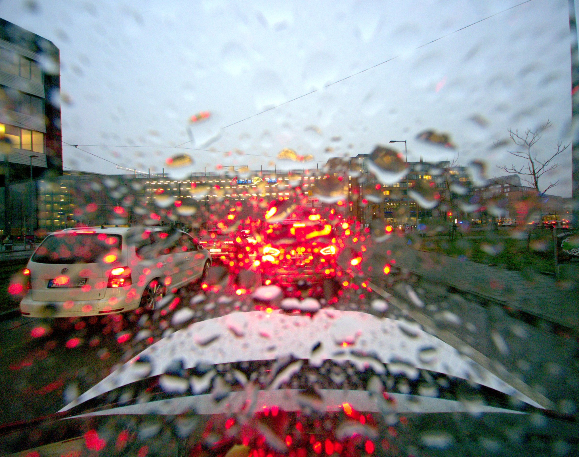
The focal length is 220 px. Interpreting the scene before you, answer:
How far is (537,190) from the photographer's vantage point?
8347mm

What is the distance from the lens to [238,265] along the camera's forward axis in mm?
9911

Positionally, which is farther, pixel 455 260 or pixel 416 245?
pixel 416 245

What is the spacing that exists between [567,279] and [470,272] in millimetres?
1778

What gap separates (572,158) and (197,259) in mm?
9421

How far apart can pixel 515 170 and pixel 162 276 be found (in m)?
13.1

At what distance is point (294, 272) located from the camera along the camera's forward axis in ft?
15.6

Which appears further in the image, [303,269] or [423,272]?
[423,272]

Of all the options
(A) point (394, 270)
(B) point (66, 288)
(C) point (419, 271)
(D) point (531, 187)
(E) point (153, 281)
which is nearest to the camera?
(B) point (66, 288)

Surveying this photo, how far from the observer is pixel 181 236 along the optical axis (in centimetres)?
537

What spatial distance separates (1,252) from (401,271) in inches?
1077

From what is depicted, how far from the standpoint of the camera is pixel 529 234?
8.61 m

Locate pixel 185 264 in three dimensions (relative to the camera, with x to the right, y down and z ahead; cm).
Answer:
(-257, 86, 515)

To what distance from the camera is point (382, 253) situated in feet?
36.3

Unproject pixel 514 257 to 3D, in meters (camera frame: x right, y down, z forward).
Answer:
(7.96, 1.09, 7.81)

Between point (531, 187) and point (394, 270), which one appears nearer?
point (394, 270)

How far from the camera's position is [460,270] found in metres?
6.57

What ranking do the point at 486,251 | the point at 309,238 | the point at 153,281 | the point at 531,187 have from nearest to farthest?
the point at 153,281, the point at 309,238, the point at 531,187, the point at 486,251

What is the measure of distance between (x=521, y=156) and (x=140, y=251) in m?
13.1

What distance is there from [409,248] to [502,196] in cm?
2993

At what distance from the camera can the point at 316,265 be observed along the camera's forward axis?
488 cm

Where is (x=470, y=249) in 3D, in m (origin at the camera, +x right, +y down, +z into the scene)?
(8.69, 1.08, 10.66)

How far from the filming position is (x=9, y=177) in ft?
62.0
